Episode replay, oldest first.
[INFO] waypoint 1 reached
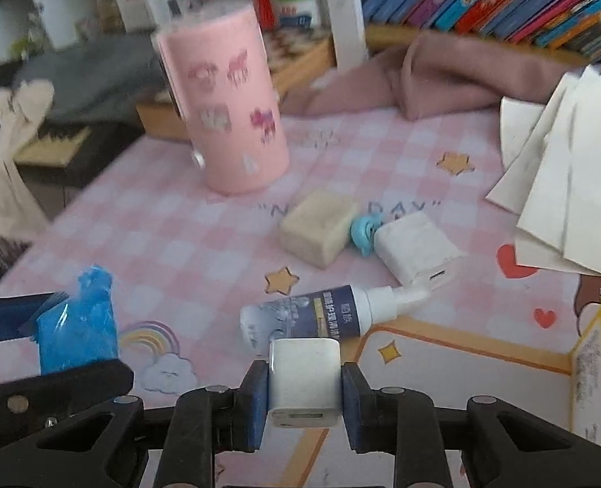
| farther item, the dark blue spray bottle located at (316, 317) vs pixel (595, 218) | pixel (595, 218) |
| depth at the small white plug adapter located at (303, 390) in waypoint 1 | 13 centimeters |
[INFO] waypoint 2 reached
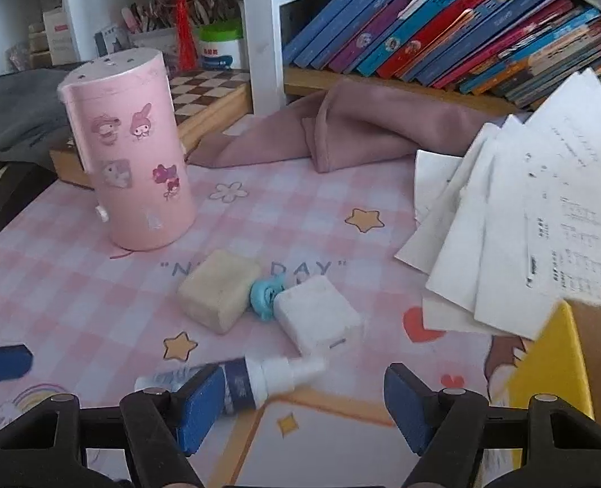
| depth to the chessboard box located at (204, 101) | 50 centimeters |
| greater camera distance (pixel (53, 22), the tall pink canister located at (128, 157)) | pixel (53, 22) |
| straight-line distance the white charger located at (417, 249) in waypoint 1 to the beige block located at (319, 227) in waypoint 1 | 7 centimeters |
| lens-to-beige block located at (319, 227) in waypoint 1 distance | 30 centimeters |
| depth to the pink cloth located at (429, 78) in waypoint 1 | 44 centimeters |
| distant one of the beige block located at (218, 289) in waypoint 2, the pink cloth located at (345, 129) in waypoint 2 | the pink cloth |
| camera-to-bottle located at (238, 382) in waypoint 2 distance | 23 centimeters |
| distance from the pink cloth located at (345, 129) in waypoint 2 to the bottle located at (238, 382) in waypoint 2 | 32 centimeters |
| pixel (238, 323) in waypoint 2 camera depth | 30 centimeters |
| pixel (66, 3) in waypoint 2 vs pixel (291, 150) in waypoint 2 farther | pixel (66, 3) in waypoint 2 |
